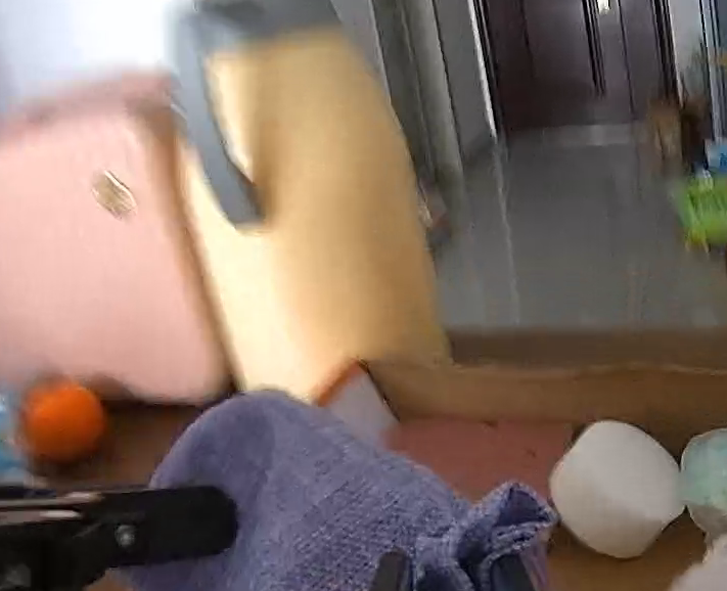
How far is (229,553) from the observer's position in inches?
7.21

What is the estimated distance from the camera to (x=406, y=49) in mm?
3831

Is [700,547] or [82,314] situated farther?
[82,314]

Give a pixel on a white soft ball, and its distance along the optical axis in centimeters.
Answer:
(614, 488), 31.5 centimeters

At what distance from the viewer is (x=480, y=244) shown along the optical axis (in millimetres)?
3132

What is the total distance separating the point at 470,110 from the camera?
4462 mm

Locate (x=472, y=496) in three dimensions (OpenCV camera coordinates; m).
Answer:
(0.052, 0.096, 0.353)

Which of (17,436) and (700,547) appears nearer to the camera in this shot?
(700,547)

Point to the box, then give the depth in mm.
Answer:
[652, 384], 352 mm

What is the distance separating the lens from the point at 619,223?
3.04m

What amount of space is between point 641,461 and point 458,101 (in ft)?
13.68

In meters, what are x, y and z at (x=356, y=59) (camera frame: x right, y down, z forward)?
(-0.006, -0.136, 0.424)

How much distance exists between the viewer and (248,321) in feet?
1.47

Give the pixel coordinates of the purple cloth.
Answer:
(336, 512)

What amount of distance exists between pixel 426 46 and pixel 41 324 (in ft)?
11.99

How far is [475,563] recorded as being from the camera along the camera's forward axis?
4.94 inches

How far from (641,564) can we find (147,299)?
1.223ft

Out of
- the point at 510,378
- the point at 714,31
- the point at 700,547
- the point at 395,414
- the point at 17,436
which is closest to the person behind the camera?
the point at 700,547

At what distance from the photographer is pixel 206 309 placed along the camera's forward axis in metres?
0.52

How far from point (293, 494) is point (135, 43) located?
3.10 meters
